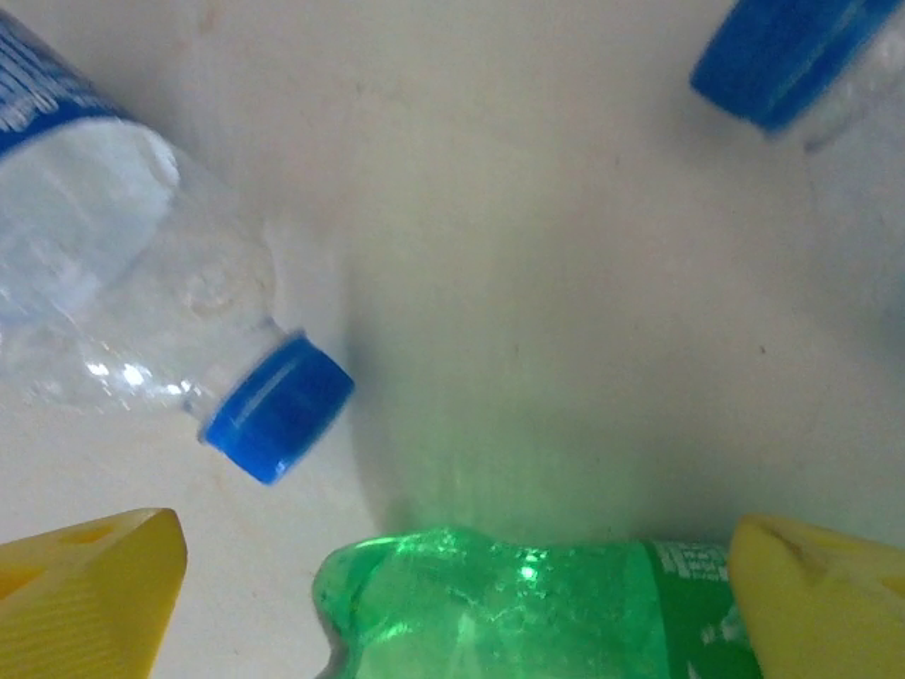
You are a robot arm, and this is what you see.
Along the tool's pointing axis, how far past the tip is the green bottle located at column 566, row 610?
0.3 in.
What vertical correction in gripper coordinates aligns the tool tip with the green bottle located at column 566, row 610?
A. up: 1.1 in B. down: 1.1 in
B. down: 1.1 in
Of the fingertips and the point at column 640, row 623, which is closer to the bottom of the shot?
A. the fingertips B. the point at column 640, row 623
B. the point at column 640, row 623
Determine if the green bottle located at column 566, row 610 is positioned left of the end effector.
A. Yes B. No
B. No
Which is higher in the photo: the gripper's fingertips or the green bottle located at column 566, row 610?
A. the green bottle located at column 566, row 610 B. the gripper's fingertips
B. the gripper's fingertips
